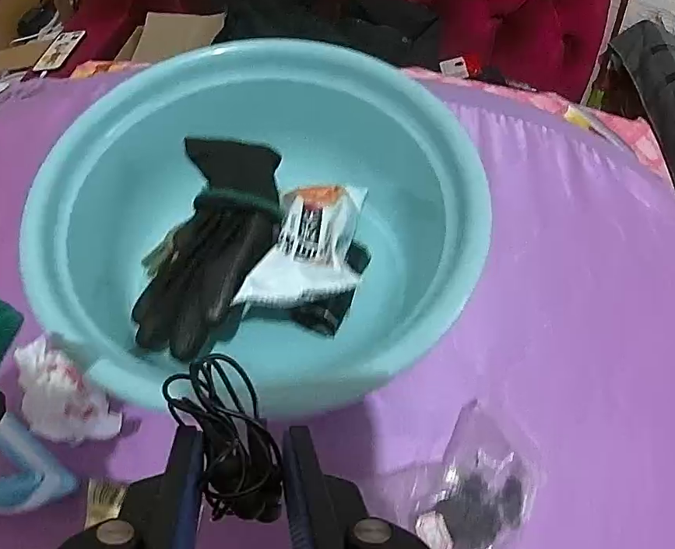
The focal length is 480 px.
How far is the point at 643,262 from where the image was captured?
1.118 feet

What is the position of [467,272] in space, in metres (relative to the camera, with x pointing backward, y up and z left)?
(-0.227, 0.001, -0.063)

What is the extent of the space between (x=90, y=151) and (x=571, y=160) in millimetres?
396

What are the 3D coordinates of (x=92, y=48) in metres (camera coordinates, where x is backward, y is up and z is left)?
(-0.823, 0.487, 0.482)

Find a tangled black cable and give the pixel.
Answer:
[229,439]

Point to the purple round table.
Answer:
[602, 369]

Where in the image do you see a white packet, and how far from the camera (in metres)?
(307, 244), 0.288 metres

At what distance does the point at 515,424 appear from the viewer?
27.9 centimetres

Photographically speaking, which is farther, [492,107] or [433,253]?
[492,107]

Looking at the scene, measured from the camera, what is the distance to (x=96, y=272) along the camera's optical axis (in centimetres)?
27.8

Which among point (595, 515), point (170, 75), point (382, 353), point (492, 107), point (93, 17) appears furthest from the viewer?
point (93, 17)

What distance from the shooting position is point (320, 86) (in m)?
0.330

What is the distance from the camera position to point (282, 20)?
819 millimetres

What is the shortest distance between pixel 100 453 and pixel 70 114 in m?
0.337

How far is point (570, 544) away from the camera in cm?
23.7

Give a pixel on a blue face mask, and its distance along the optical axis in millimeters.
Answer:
(19,478), 212 millimeters

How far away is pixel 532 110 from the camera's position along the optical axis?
0.430 metres

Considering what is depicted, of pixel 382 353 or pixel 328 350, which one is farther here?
pixel 328 350

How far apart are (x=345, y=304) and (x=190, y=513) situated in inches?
8.69

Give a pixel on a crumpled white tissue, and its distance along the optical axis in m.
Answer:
(61, 396), 0.238 m

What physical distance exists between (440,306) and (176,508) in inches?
6.36

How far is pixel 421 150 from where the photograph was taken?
299 mm
